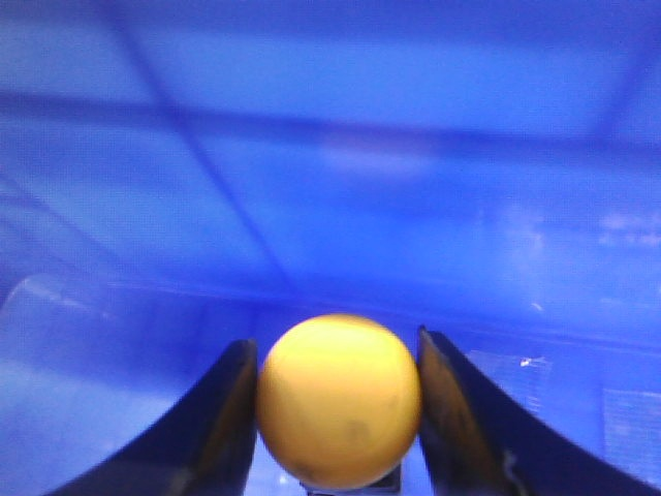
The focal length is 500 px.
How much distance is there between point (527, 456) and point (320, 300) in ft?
0.386

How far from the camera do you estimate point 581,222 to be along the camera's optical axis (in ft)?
0.320

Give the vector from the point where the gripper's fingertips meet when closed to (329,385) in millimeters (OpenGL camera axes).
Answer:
(-2, 4, 22)

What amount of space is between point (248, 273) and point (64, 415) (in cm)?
9.4

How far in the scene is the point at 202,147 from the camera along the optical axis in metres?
0.094

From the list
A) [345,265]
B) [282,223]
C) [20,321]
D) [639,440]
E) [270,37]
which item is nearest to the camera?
[270,37]

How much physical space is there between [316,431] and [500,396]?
33 mm

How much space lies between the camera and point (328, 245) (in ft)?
0.427

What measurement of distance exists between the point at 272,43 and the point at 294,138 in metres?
0.022

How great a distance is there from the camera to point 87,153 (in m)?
0.105

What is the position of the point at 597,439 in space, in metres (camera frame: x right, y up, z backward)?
(0.085, -0.065, -0.165)

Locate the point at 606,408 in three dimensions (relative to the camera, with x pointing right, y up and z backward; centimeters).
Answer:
(9.0, -5.6, -16.8)

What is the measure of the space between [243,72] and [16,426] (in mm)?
185

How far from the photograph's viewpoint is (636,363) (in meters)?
0.170

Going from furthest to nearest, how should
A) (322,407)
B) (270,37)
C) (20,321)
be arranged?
1. (20,321)
2. (322,407)
3. (270,37)

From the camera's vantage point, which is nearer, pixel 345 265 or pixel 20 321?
pixel 345 265

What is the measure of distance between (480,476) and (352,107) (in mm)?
57

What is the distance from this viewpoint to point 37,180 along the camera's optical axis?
12.3cm

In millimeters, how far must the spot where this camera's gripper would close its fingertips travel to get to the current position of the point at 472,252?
43

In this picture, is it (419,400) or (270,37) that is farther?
(419,400)

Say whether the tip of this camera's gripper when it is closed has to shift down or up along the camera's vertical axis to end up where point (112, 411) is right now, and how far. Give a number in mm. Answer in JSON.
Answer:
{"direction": "down", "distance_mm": 33}

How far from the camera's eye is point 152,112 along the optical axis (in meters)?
0.086

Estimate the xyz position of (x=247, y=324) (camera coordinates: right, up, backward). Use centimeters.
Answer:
(-3.4, -3.4, -19.8)

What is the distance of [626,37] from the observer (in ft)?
0.184

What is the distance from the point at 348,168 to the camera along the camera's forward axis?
9.2 centimetres

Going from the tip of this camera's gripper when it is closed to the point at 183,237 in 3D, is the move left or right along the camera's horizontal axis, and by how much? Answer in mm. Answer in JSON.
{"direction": "left", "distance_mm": 44}

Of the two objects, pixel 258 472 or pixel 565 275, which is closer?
pixel 565 275
